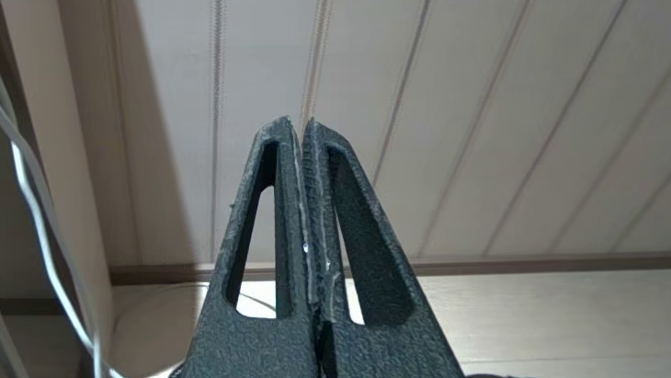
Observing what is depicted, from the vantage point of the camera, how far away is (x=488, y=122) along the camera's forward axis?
0.825 m

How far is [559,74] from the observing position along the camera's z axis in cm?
78.7

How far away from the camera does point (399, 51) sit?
711 millimetres

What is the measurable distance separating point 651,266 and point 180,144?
2.928 ft

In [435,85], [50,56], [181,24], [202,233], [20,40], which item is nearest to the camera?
[20,40]

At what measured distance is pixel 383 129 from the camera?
797 mm

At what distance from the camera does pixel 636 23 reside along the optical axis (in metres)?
0.755

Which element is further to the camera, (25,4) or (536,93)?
(536,93)

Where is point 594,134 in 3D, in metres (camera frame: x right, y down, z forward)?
(0.353, -0.076, 0.882)

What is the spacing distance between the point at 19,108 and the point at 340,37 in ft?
1.185

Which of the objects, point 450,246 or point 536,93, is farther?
point 450,246

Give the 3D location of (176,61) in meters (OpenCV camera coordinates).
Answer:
(-0.186, -0.149, 0.670)

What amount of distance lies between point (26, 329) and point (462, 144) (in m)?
0.740

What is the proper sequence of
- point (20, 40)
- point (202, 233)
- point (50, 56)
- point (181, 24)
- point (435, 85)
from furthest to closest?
point (202, 233) > point (435, 85) > point (181, 24) > point (50, 56) > point (20, 40)

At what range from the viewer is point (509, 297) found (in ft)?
3.647

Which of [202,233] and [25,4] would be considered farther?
[202,233]

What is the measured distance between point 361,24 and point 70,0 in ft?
1.059

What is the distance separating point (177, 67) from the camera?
677 mm

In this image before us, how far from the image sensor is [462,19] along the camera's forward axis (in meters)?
0.697

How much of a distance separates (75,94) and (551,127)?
2.065ft

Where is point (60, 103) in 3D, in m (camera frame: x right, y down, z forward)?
(-0.286, -0.088, 0.579)

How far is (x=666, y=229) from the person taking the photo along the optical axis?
43.16 inches

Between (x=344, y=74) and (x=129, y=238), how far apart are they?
1.419 ft
